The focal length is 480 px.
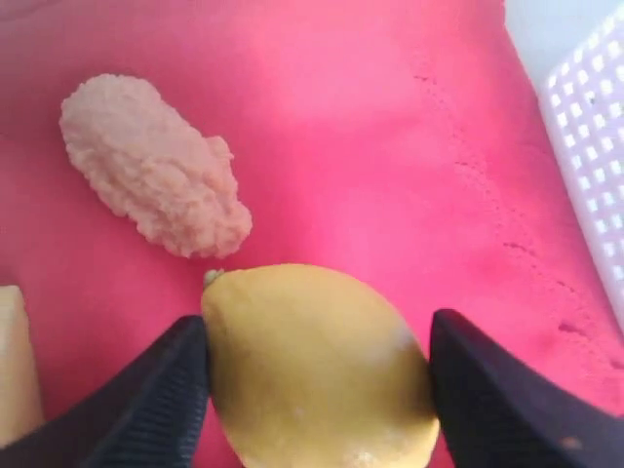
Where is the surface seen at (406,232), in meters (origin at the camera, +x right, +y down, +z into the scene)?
(0.036, 0.006, 0.179)

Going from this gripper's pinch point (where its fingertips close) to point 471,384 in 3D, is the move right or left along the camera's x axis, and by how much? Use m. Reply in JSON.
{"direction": "right", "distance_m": 0.029}

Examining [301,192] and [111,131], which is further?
[301,192]

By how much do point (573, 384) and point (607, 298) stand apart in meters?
0.037

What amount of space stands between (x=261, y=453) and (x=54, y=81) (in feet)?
0.450

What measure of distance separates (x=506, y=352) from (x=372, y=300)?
37mm

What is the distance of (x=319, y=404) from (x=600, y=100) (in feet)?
0.466

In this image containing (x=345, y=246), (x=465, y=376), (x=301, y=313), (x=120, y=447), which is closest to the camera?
(x=120, y=447)

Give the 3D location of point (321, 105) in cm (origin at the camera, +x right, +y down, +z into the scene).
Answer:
(0.4, -4.2, 18.2)

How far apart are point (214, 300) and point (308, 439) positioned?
42mm

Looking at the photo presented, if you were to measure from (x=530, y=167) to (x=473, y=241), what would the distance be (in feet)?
0.135

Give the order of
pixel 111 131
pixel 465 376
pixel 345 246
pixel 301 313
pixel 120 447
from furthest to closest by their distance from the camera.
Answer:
pixel 345 246 > pixel 111 131 > pixel 301 313 > pixel 465 376 > pixel 120 447

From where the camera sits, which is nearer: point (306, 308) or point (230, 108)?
point (306, 308)

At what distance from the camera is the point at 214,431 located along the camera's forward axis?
0.152m

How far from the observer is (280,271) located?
0.128 metres

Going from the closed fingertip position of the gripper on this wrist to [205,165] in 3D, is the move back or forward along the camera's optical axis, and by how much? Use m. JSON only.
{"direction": "forward", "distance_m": 0.029}

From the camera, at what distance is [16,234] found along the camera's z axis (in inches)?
6.06

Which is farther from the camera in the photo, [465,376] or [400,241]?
[400,241]

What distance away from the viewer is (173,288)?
15.9 cm

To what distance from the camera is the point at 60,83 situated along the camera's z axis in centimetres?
16.6

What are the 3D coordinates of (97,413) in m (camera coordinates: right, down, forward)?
(-0.034, 0.031, 0.077)

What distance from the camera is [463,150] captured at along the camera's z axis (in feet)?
0.627

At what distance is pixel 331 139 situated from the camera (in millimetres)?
181

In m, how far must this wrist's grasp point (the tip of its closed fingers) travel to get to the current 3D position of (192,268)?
0.061

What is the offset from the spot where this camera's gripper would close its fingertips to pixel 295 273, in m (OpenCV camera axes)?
(-0.005, -0.018, 0.007)

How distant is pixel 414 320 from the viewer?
0.566 feet

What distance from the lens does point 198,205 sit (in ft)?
0.473
